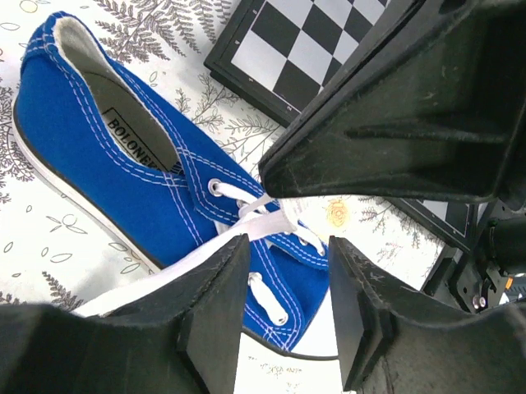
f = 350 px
Prompt: Does the extended centerline of the gripper come within 4 cm of the blue sneaker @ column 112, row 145?
Response: No

Prompt: How far must the jaws travel forward to reach the level of the blue sneaker? I need it in cm. Leave out the unit.
Response: 4.0

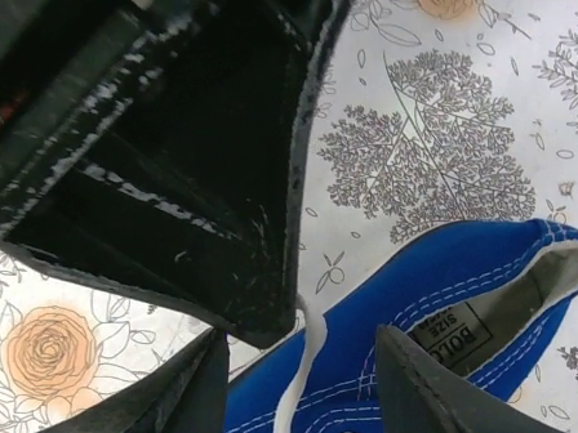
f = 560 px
Prompt: Does the extended centerline of the gripper come within 4.5 cm of the blue sneaker?
Response: No

Prompt: How far must the jaws travel forward to reach the level of the blue sneaker? I need it in cm. Leave out the unit.
Response: 2.7

